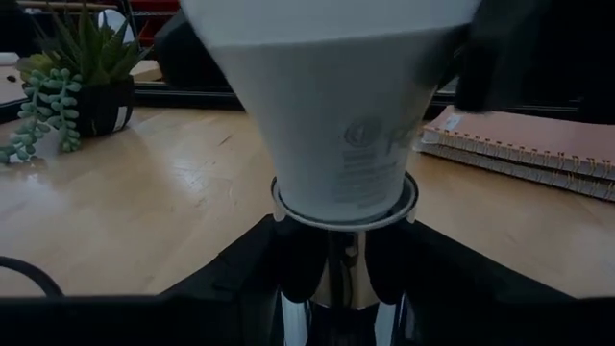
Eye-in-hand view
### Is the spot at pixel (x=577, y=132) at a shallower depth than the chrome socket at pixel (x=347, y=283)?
nope

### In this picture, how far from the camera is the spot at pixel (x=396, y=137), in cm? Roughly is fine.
6

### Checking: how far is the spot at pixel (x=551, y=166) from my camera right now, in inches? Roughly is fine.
9

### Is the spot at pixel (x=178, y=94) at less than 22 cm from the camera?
nope

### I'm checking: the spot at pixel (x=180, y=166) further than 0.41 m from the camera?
nope

